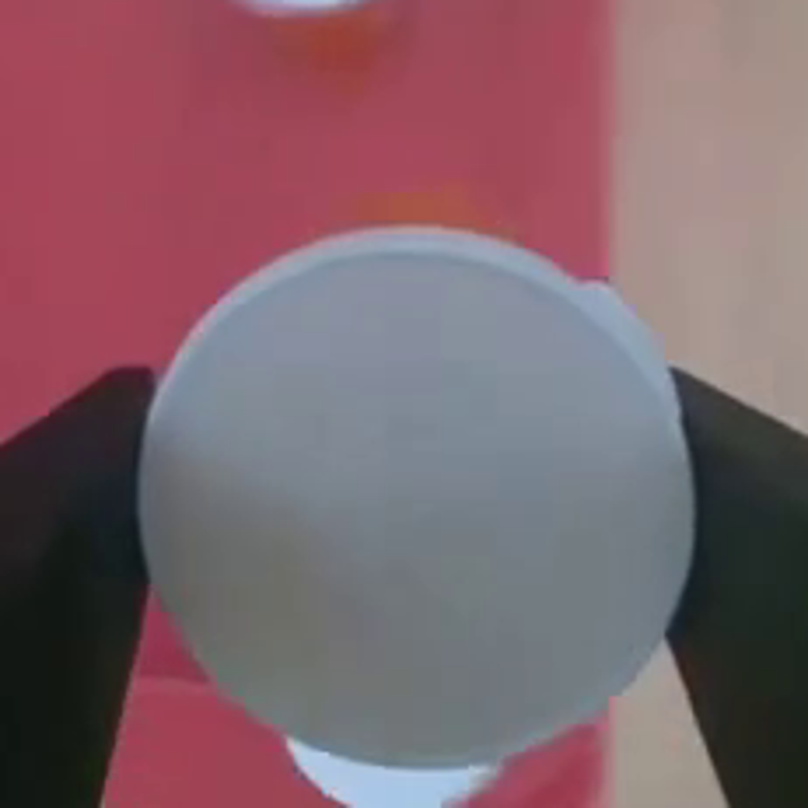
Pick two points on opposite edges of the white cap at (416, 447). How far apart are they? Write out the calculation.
Real size ≈ 4.5 cm
Edges: (416, 229), (416, 767)
Size in the image = 767 - 229 = 538 px
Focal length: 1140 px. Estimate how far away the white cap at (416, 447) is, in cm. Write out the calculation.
Distance = focal length · real size / size in the image = 1140 · 4.5 / 538 = 9.5 cm
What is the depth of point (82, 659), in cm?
8.1
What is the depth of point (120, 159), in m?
0.292
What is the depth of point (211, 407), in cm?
9.5
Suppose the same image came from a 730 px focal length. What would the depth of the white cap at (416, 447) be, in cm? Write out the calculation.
Distance = focal length · real size / size in the image = 730 · 4.5 / 538 = 6.1 cm
